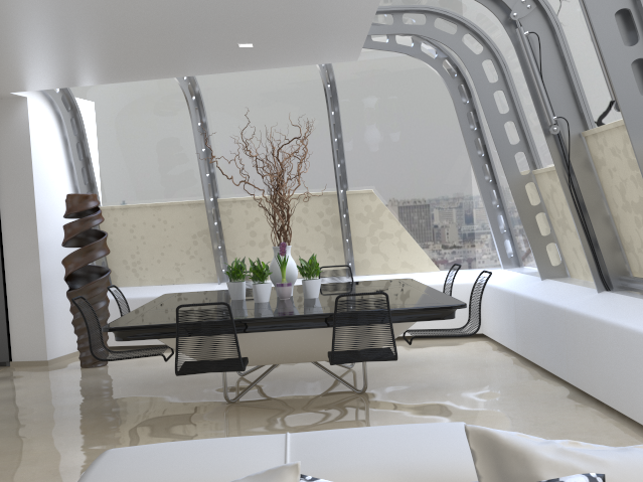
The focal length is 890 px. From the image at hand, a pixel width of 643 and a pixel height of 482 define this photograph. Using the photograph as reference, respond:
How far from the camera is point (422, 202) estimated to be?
10.2 meters

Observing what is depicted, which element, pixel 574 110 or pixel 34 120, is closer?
pixel 574 110

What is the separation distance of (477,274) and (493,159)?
129 centimetres

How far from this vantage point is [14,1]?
19.2 feet

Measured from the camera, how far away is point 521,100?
7932mm

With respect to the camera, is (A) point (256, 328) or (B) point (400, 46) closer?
(A) point (256, 328)

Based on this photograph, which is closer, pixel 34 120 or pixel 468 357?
pixel 468 357

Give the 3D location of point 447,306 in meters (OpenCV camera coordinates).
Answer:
(0.86, 0.45, 6.04)

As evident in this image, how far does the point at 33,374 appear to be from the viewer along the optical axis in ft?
30.1

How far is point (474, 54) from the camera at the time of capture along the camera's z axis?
26.6 ft

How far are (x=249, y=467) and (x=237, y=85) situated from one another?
27.7 ft

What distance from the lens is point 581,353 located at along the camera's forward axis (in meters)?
6.31

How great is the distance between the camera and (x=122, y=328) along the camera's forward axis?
5976 mm

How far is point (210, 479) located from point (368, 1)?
4.98m

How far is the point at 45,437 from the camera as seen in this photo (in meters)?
6.23

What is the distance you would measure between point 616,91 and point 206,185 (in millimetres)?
6112

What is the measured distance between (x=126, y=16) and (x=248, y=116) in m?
3.88

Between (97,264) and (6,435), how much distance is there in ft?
15.3

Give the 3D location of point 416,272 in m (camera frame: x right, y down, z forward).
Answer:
(1.11, 0.36, 10.38)

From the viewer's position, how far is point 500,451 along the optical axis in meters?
1.64

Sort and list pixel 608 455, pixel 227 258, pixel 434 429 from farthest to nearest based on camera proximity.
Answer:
pixel 227 258 → pixel 434 429 → pixel 608 455

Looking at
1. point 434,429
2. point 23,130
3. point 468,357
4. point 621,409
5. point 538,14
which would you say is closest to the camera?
point 434,429

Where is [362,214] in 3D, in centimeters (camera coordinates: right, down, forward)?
(48, -30, 1027)
